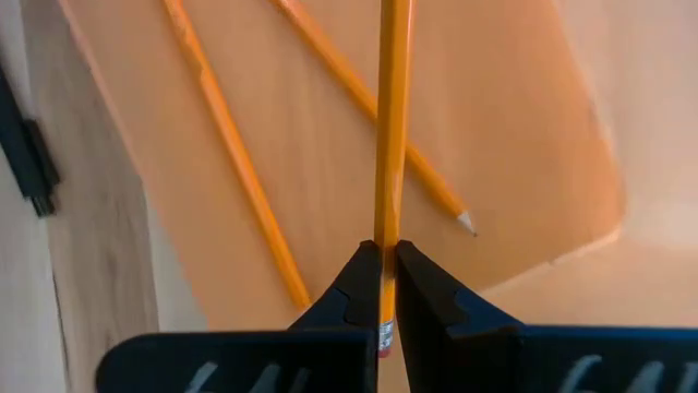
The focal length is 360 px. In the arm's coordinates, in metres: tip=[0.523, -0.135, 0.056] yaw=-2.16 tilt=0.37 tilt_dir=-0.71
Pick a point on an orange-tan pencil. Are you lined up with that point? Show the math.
Orange-tan pencil: at (398, 37)
Spot straight below the gripper: (374, 238)
Error right in the picture ~ -0.001 m
Error up in the picture ~ 0.056 m
Picture right, in the arm's axes = (cos(yaw), sin(yaw)) = (cos(-2.16), sin(-2.16)) = (-0.556, -0.831)
Picture up, in the arm's axes = (-sin(yaw), cos(yaw)) = (0.831, -0.556)
Move = error right * picture right + error up * picture up = -0.001 * (-0.556, -0.831) + 0.056 * (0.831, -0.556) = (0.047, -0.030) m
Target = tip + move = (0.523, -0.135) + (0.047, -0.030) = (0.570, -0.165) m
Length of the move = sqrt(0.047**2 + (-0.030)**2) = 0.056 m
Lined up (within 0.02 m)? 0.056 >= 0.02, so no
